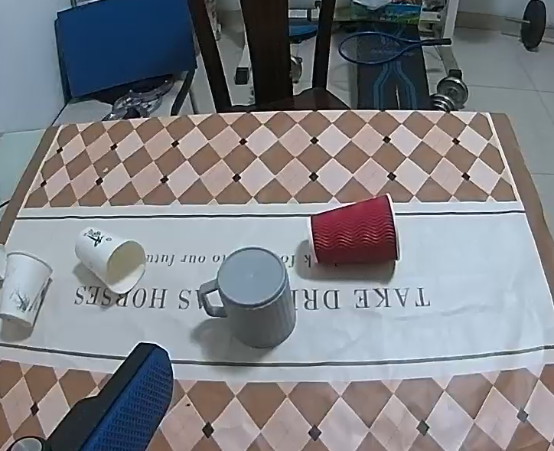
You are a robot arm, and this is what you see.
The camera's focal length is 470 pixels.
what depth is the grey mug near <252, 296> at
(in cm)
I'd say 48.6 cm.
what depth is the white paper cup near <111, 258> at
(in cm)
I'd say 58.6 cm.
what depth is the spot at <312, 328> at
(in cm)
I'd say 56.2 cm.
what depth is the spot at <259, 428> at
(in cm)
I'd say 49.2 cm.
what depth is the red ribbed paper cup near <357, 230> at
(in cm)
I'd say 56.3 cm.
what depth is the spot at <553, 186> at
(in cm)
I'd say 157.5 cm.
